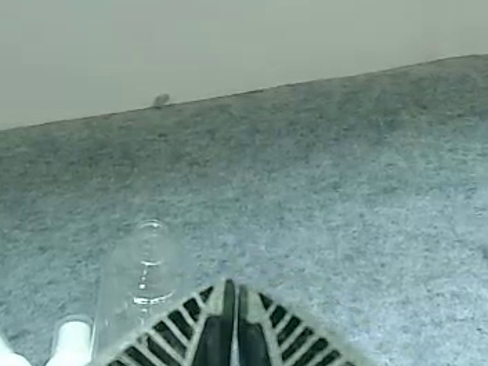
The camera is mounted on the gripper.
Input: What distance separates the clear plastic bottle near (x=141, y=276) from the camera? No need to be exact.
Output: Looks like 0.31 metres.
